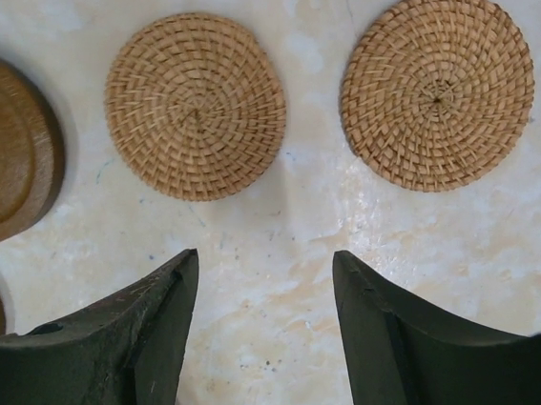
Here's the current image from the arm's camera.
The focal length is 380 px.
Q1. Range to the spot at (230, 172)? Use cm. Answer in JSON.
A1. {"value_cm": 21}

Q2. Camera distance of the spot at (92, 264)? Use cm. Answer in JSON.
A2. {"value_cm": 23}

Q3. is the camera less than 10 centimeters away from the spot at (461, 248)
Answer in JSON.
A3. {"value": false}

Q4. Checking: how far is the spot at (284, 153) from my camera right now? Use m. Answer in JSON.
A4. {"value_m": 0.21}

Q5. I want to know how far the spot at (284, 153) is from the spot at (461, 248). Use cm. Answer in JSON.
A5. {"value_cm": 12}

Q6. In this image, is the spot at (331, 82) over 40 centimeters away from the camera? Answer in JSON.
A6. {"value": false}

